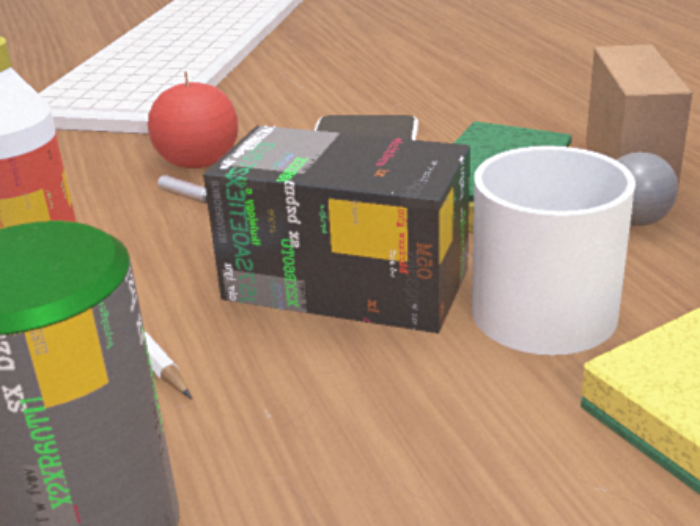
Prompt: How far from the camera would you say the bottle at pixel column 2, row 140 is (m)?
Response: Around 0.474 m

Prompt: Am I right that the box at pixel column 637, row 106 is closer to the camera than point column 405, row 199, or not?
Response: No

Prompt: Is the separation between point column 412, row 493 and the camera under 0.66 m?
Response: Yes

